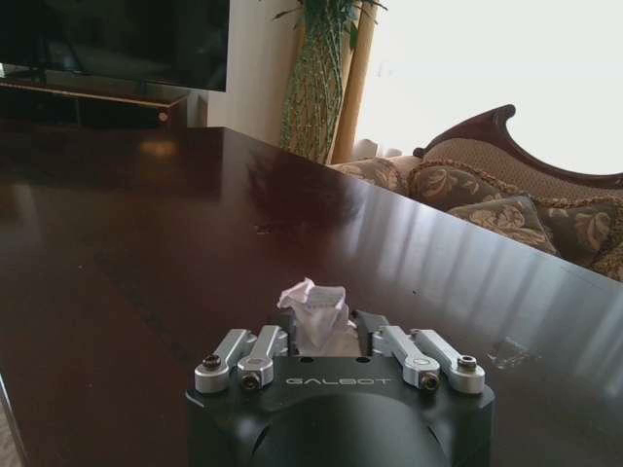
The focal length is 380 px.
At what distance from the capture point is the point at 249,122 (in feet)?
8.794

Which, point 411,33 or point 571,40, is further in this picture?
point 411,33

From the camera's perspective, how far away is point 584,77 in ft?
5.631

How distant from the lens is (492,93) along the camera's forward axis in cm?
199.3

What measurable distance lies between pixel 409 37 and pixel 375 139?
64.1cm

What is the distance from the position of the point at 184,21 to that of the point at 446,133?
1476 millimetres

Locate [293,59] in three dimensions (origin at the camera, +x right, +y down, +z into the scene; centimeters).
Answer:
(-10.1, -125.2, 269.1)

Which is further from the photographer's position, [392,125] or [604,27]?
[392,125]

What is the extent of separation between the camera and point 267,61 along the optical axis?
2.572 m

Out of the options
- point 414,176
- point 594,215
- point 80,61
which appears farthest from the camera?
point 80,61

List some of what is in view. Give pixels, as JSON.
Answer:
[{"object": "table", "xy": [147, 224]}]

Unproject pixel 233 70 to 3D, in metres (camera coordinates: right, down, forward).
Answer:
(-0.476, -1.060, 2.424)

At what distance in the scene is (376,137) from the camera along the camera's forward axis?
2575 mm

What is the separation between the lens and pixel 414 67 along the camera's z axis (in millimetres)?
2279

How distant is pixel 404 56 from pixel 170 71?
137.6 cm

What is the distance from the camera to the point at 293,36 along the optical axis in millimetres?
2628

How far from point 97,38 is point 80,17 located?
115 millimetres

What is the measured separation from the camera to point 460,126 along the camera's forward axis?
5.234 feet
